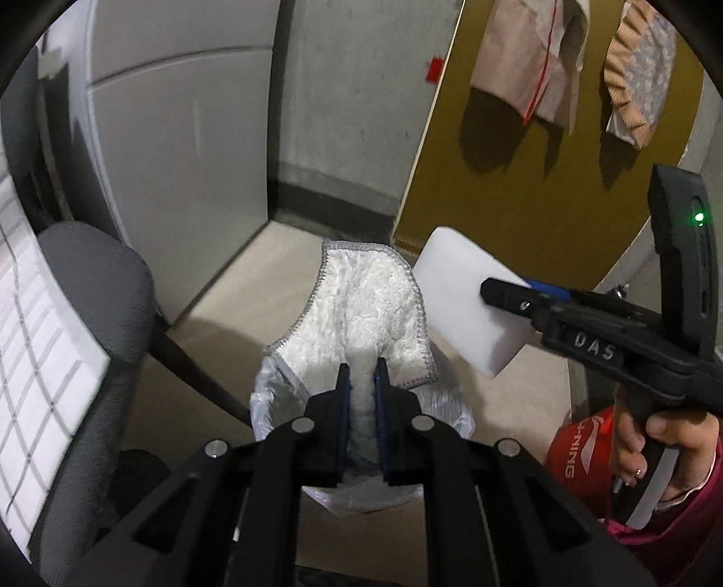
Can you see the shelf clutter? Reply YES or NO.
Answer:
NO
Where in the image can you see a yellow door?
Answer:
(520, 181)
